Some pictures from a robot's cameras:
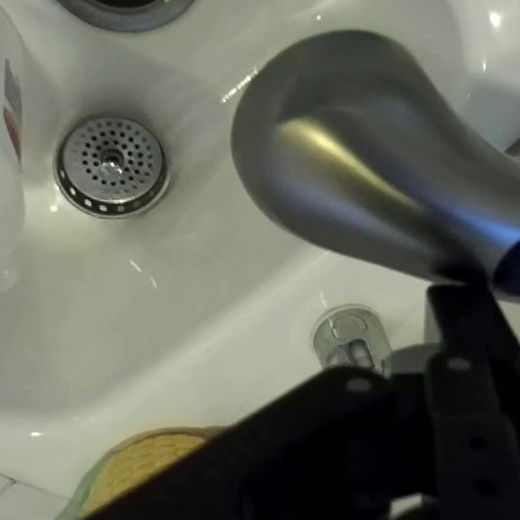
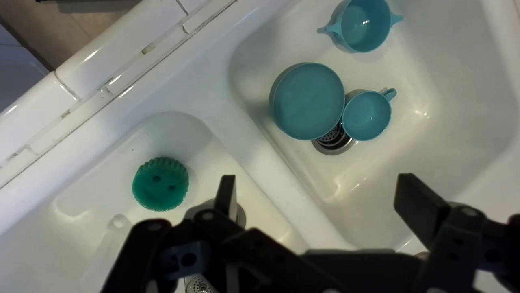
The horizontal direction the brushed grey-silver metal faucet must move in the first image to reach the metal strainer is left.
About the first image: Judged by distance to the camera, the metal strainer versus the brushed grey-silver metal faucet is farther.
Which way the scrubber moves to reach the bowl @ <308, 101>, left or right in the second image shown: right.
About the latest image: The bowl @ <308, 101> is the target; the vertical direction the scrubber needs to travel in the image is up.
